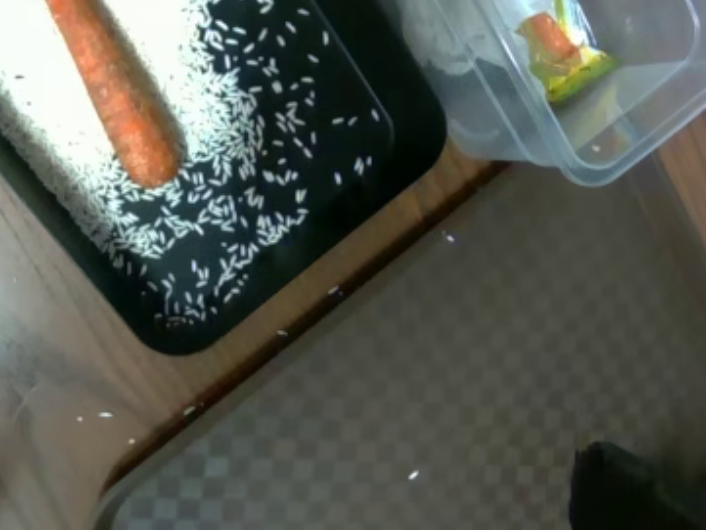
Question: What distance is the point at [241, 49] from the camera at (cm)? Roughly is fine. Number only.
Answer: 32

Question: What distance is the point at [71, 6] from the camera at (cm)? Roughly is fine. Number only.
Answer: 27

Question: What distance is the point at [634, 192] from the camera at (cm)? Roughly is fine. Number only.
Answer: 43

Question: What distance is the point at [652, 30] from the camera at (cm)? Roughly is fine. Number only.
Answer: 36

